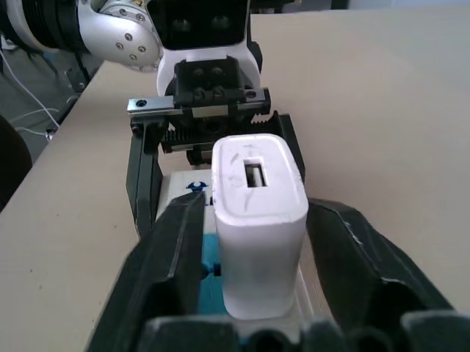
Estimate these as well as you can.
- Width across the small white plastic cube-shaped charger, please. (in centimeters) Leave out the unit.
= 2.5
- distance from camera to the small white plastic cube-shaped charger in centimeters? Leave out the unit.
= 8.0
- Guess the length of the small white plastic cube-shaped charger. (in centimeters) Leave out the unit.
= 6.3
